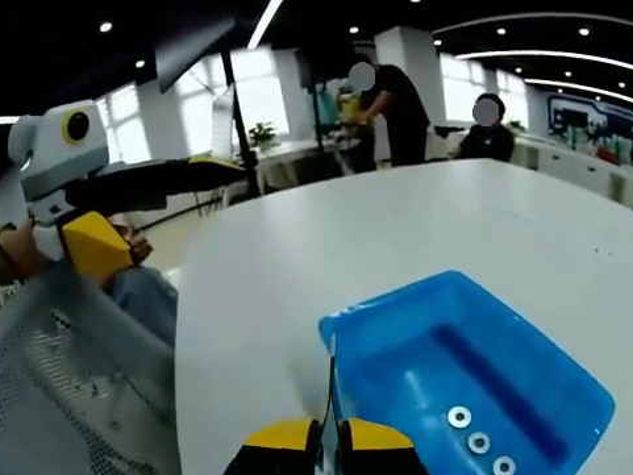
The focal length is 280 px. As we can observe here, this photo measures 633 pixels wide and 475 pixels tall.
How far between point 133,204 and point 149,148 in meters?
4.09

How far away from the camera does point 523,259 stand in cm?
29.4

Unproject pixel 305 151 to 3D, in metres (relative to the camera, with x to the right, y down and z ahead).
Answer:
(-0.080, -0.633, 1.982)

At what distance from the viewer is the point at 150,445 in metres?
0.15

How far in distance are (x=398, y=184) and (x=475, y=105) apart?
5.013ft

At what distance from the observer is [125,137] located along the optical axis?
10.365 feet

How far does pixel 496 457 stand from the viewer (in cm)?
9.9

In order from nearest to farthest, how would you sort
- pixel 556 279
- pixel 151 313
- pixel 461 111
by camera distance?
pixel 556 279 → pixel 151 313 → pixel 461 111

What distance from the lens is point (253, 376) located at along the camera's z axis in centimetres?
20.2

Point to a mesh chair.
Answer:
[49, 436]

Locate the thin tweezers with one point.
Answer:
[330,384]

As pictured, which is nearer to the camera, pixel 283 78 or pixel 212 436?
pixel 212 436

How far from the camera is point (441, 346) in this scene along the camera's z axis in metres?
0.19

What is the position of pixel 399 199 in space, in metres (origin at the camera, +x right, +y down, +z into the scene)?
(0.174, -0.084, 0.569)

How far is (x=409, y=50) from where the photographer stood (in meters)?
3.06

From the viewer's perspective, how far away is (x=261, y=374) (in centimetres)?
20.3

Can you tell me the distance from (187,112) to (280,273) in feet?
13.14

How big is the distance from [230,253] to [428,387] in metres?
0.36

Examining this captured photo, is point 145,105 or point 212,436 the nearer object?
point 212,436
